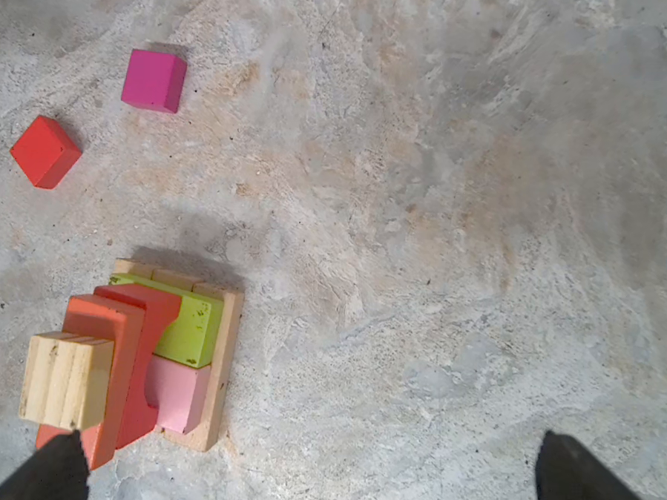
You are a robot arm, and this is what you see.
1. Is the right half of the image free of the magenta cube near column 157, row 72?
yes
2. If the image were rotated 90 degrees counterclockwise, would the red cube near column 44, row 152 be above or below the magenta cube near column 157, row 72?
below
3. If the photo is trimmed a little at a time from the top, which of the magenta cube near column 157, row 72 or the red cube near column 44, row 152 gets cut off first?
the magenta cube
